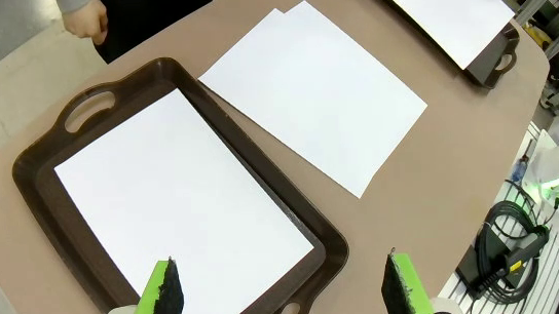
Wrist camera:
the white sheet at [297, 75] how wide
0.302 m.
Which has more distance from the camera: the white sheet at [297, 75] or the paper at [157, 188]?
The white sheet.
